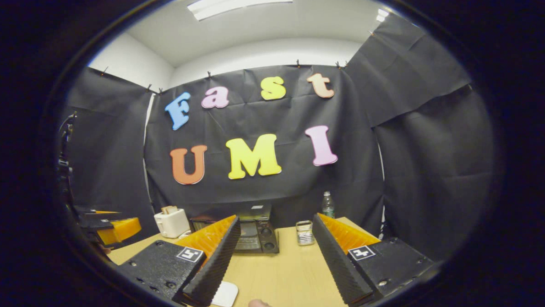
<question>depth from camera for the surface at (186, 73)
A) 2.547 meters
B) 0.832 meters
C) 0.475 meters
D) 1.455 meters</question>
<answer>D)</answer>
<question>The surface at (364, 188) — depth?
A) 0.840 meters
B) 0.473 meters</question>
<answer>A)</answer>
<question>Which is closer to where the photo was taken from, the surface at (222, 59) or the surface at (275, 80)?
A) the surface at (222, 59)
B) the surface at (275, 80)</question>
<answer>B)</answer>
